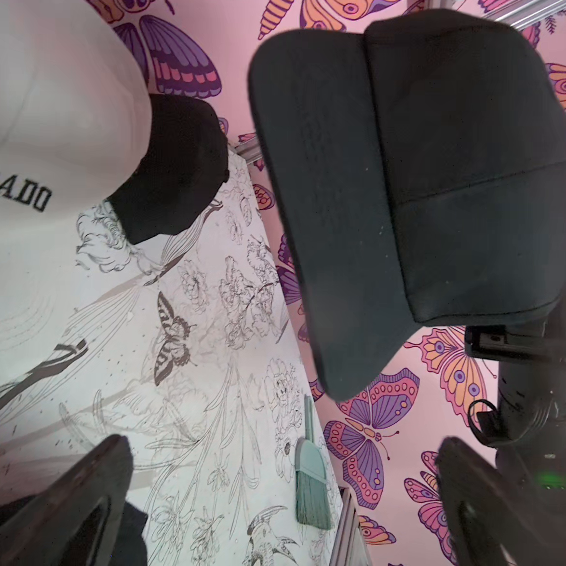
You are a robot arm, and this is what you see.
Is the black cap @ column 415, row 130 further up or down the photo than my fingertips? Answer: Up.
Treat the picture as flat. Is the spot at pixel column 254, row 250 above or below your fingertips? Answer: Above.
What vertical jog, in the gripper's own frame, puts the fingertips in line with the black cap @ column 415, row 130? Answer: Up 7.4cm.
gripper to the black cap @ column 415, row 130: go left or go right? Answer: Right.
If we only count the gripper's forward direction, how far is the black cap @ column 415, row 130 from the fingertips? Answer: Roughly 10.3cm.
